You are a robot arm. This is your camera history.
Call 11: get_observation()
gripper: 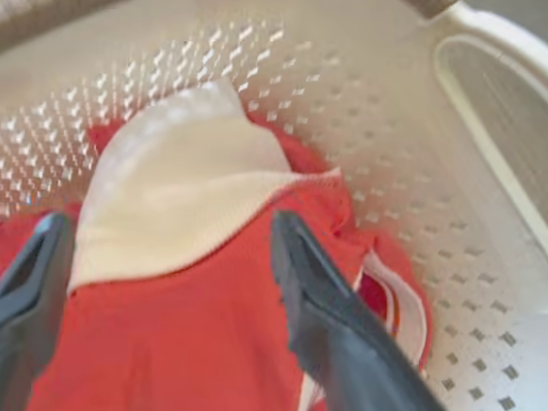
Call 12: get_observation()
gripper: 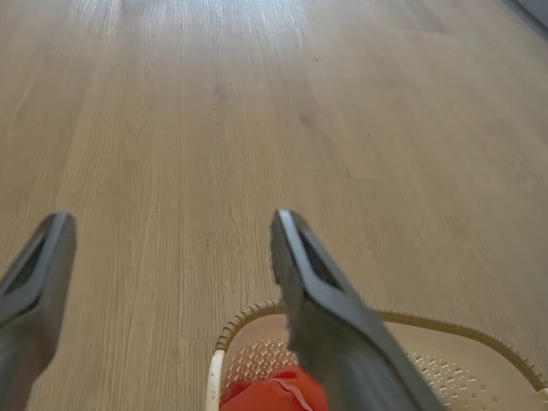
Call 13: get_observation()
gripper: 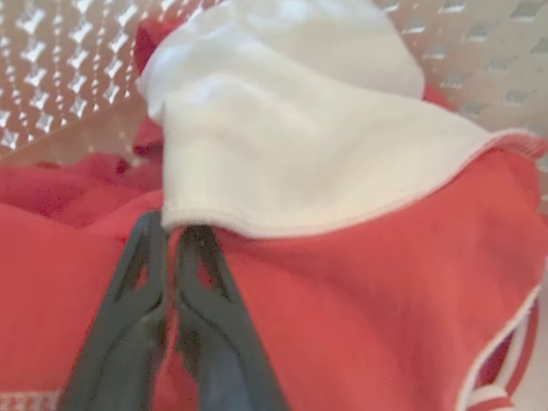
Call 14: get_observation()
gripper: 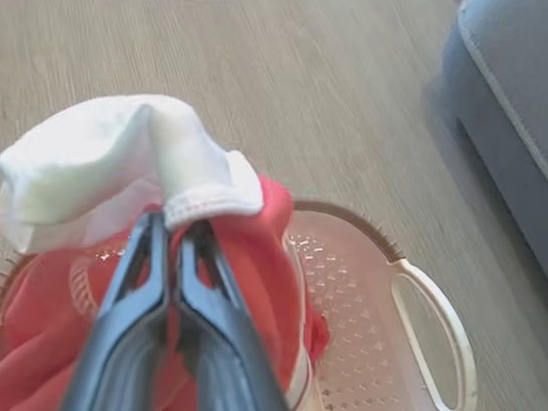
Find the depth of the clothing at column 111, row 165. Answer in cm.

11.2 cm

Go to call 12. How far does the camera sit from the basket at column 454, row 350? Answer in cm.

52.2 cm

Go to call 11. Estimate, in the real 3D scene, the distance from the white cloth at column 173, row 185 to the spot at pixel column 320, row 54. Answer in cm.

8.7 cm

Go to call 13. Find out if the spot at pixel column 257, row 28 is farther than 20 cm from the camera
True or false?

False

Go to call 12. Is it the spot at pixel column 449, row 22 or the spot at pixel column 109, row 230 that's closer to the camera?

The spot at pixel column 109, row 230

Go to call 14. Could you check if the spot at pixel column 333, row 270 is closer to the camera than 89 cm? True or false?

True

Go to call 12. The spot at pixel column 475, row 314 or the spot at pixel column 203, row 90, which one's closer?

The spot at pixel column 475, row 314

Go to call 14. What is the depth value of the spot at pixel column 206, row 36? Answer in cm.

61.7 cm

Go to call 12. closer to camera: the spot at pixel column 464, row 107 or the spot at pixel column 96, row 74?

The spot at pixel column 96, row 74

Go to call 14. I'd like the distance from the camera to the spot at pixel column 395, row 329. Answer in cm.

40.7 cm

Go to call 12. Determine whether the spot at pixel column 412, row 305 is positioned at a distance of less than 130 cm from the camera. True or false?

True

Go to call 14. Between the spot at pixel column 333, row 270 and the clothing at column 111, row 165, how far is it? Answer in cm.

34.4 cm

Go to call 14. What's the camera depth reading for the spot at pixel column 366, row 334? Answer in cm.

42.8 cm

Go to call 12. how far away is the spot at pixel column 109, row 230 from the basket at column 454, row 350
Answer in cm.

45.2 cm

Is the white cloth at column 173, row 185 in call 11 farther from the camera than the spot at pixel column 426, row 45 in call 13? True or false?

True

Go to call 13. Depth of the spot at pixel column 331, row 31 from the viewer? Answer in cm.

14.1 cm

